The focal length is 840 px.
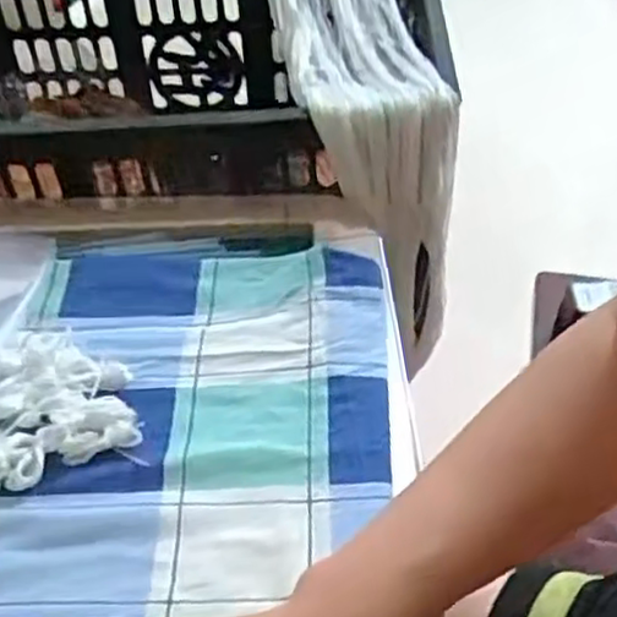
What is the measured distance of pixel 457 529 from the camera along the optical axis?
0.346 metres

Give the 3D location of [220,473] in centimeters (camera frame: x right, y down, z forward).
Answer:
(-4.7, 8.9, 44.0)

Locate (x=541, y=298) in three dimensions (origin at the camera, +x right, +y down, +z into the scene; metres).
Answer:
(0.281, -0.007, 1.023)

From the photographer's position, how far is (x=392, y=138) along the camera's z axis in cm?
61.5

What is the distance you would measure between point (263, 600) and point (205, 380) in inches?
5.82

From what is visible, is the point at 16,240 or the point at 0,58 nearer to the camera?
the point at 16,240

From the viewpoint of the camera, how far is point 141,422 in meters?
0.464

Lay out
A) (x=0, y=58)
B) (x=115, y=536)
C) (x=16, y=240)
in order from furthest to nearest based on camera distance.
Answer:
(x=0, y=58) > (x=16, y=240) > (x=115, y=536)

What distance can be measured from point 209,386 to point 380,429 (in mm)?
103

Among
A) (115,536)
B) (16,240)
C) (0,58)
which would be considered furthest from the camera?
(0,58)

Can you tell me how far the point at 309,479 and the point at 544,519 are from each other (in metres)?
0.126

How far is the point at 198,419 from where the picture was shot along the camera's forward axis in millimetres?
472

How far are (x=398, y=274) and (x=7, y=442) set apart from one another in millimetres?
346

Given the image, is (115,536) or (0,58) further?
(0,58)

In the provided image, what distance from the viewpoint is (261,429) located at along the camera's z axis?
0.464m

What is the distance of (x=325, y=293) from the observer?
0.529 meters

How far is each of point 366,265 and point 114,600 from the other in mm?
263

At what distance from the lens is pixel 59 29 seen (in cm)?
87.1

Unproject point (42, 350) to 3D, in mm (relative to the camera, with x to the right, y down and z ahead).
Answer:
(-154, 27, 488)

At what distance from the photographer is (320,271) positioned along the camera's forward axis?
538 millimetres

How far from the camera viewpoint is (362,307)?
0.525 metres
